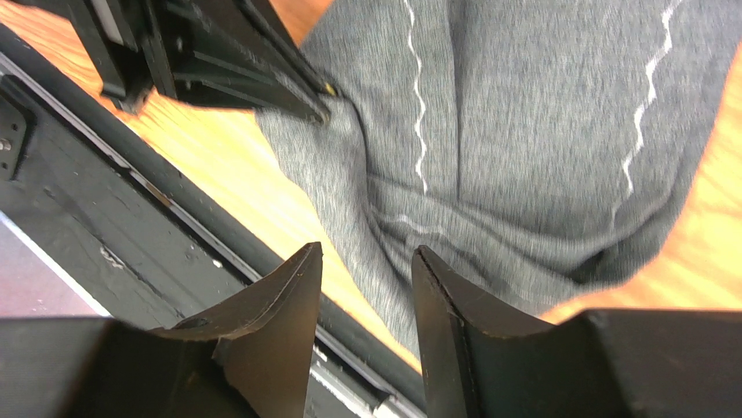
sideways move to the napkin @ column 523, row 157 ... 0.086 m right
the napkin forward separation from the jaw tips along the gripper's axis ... 0.069 m
